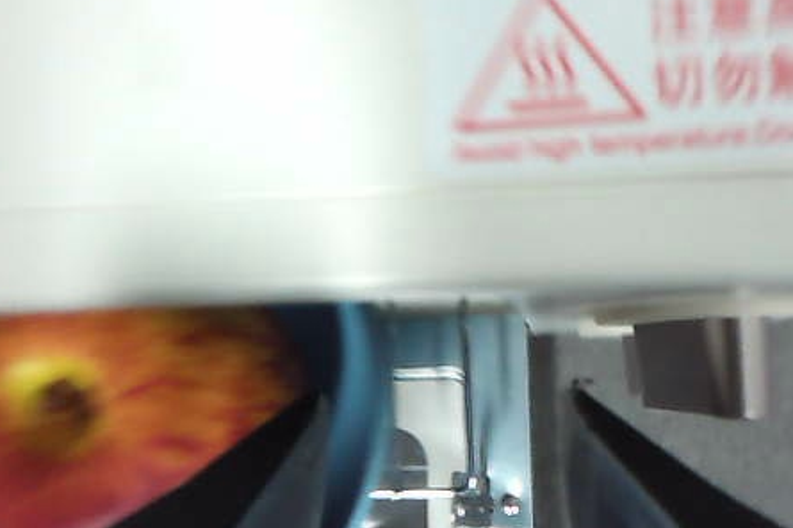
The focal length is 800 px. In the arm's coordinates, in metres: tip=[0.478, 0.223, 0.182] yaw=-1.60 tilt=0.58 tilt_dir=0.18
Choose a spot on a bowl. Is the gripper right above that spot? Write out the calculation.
Bowl: pixel (357, 453)
Spot straight below the gripper: (499, 410)
Error right in the picture: about -0.025 m
Error up in the picture: about -0.010 m
Picture right, in the arm's axes = (cos(yaw), sin(yaw)) = (cos(-1.60), sin(-1.60)) = (-0.029, -1.000)
Picture up, in the arm's axes = (-sin(yaw), cos(yaw)) = (1.000, -0.029)
Move = error right * picture right + error up * picture up = -0.025 * (-0.029, -1.000) + (-0.010) * (1.000, -0.029) = (-0.009, 0.025) m
Target = tip + move = (0.478, 0.223) + (-0.009, 0.025) = (0.469, 0.248) m
Length of the move = sqrt((-0.009)^2 + 0.025^2) = 0.027 m
Lined up (within 0.02 m)? 0.027 >= 0.02, so no
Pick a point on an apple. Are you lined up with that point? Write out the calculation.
Apple: pixel (98, 427)
Spot straight below the gripper: (499, 410)
Error right in the picture: about -0.070 m
Error up in the picture: about -0.005 m
Picture right, in the arm's axes = (cos(yaw), sin(yaw)) = (cos(-1.60), sin(-1.60)) = (-0.029, -1.000)
Picture up, in the arm's axes = (-sin(yaw), cos(yaw)) = (1.000, -0.029)
Move = error right * picture right + error up * picture up = -0.070 * (-0.029, -1.000) + (-0.005) * (1.000, -0.029) = (-0.003, 0.070) m
Target = tip + move = (0.478, 0.223) + (-0.003, 0.070) = (0.475, 0.293) m
Length of the move = sqrt((-0.003)^2 + 0.070^2) = 0.070 m
Lined up (within 0.02 m)? 0.070 >= 0.02, so no
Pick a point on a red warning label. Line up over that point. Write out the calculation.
Red warning label: pixel (686, 70)
Spot straight below the gripper: (499, 410)
Error right in the picture: about 0.032 m
Error up in the picture: about 0.038 m
Picture right, in the arm's axes = (cos(yaw), sin(yaw)) = (cos(-1.60), sin(-1.60)) = (-0.029, -1.000)
Picture up, in the arm's axes = (-sin(yaw), cos(yaw)) = (1.000, -0.029)
Move = error right * picture right + error up * picture up = 0.032 * (-0.029, -1.000) + 0.038 * (1.000, -0.029) = (0.037, -0.033) m
Target = tip + move = (0.478, 0.223) + (0.037, -0.033) = (0.515, 0.190) m
Length of the move = sqrt(0.037^2 + (-0.033)^2) = 0.050 m
Lined up to begin with (within 0.02 m)? 0.050 >= 0.02, so no
